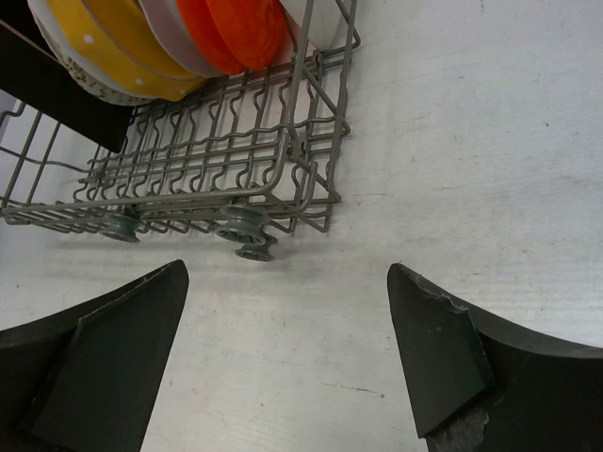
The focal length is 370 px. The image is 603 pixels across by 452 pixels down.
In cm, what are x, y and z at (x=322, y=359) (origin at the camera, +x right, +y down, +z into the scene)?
(1.4, 8.7, 25.2)

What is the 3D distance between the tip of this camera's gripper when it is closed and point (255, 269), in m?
0.158

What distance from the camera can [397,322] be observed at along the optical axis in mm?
137

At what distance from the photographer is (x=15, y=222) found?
0.418 metres

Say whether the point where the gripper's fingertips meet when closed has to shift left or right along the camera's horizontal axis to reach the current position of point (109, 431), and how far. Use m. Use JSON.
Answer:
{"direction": "left", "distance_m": 0.042}

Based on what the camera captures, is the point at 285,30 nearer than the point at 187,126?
Yes

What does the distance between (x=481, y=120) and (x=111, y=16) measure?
0.292m

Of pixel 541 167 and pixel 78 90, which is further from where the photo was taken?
pixel 78 90

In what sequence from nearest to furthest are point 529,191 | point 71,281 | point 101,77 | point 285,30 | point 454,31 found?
point 529,191
point 454,31
point 101,77
point 285,30
point 71,281

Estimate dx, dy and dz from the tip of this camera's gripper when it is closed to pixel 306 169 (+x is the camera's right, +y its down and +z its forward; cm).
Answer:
(0.9, -5.5, 7.7)

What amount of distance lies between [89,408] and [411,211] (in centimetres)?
21.6

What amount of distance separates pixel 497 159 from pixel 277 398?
0.219 m

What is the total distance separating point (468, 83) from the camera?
259mm

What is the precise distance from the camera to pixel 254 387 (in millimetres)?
272

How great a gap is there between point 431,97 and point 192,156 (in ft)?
0.771

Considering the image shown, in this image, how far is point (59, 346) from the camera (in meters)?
0.072

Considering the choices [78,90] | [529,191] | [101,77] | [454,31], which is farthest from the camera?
[78,90]

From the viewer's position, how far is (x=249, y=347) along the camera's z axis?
285mm

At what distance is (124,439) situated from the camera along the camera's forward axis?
99mm

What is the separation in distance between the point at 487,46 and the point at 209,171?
0.257m

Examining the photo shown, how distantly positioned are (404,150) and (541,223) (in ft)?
0.332

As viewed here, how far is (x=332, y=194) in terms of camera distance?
26.6 centimetres

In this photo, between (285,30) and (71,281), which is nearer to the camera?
(285,30)

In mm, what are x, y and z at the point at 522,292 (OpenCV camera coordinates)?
(124, 34, 205)

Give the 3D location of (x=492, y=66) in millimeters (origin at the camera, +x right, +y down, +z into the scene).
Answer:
(132, -115, 254)

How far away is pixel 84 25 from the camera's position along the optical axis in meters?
0.280

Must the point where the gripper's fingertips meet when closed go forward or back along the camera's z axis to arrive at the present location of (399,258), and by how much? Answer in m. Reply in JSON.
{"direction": "forward", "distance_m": 0.097}
